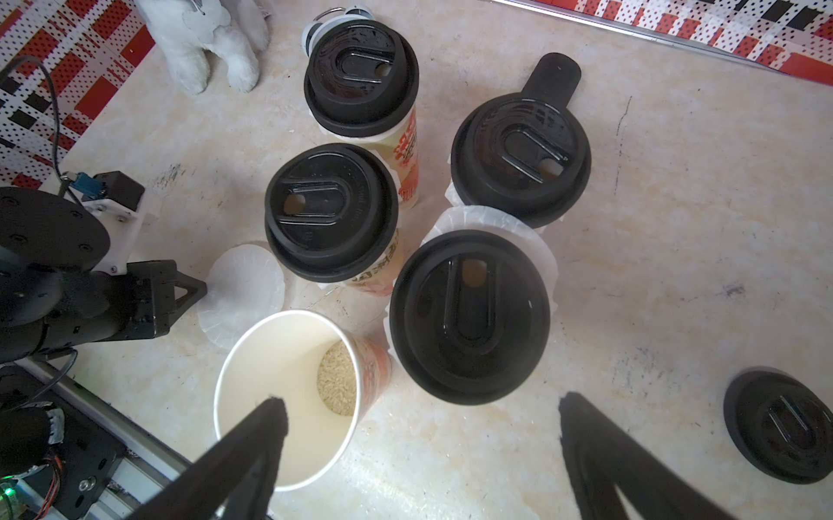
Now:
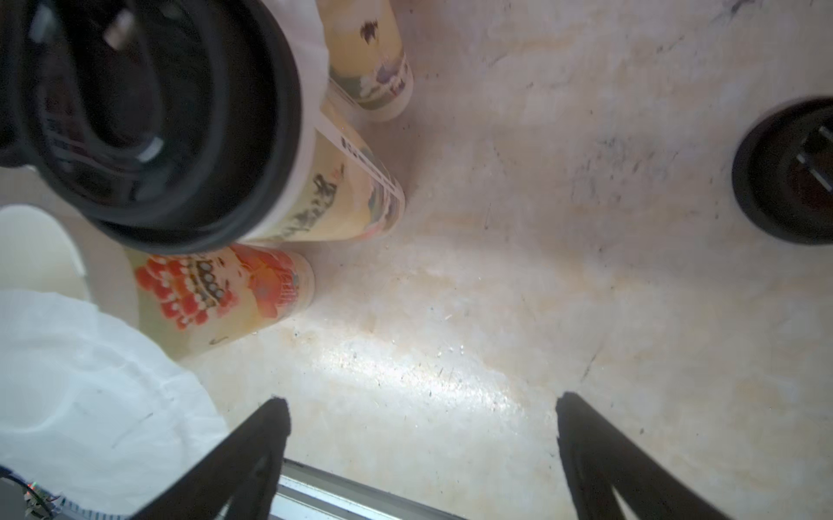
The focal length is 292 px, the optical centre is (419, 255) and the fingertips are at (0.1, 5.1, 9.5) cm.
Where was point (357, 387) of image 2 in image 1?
[403, 489]
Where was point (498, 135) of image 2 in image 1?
[565, 314]
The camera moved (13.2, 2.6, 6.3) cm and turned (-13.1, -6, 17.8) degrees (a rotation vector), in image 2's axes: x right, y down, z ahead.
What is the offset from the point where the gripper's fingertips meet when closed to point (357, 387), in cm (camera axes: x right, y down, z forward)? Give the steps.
Match in image 1: (403, 489)
Lens distortion: small
With the camera's turn undone = (403, 489) rotated by (13.1, 6, -17.8) degrees = (487, 388)
Shift in x = 487 - 357 = 130 px
Pixels from centre = 487 - 419 = 68 px
Depth = (focal length * move right - pixels from centre * move ahead) / shift = (292 * 13.2 - 68 * 6.3) / 130 = (3854.4 - 428.4) / 130 = 3426 / 130 = 26.4 cm
Right of the camera ≈ -5.6 cm
Down from the camera ≈ 11.1 cm
From the fingertips = (right, down, depth) - fingertips = (-5.6, 11.1, 26.4) - (0.1, 5.1, 9.5) = (-5.7, 6.0, 16.9) cm
Is that point where the fingertips would close? no
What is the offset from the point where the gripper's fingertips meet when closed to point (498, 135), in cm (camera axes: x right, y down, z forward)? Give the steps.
Match in image 1: (565, 314)
Lens distortion: small
With the camera's turn undone = (565, 314) rotated by (13.1, 6, -17.8) degrees = (606, 194)
Shift in x = 606 - 498 = 108 px
Pixels from centre = 606 - 419 = 187 px
Depth = (focal length * move right - pixels from centre * move ahead) / shift = (292 * 13.2 - 187 * 6.3) / 108 = (3854.4 - 1178.1) / 108 = 2676.3 / 108 = 24.8 cm
Right of the camera ≈ 6.7 cm
Down from the camera ≈ -9.5 cm
From the fingertips = (right, down, depth) - fingertips = (6.7, -9.5, 24.8) - (0.1, 5.1, 9.5) = (6.6, -14.6, 15.3) cm
Is that point where the fingertips would close? no
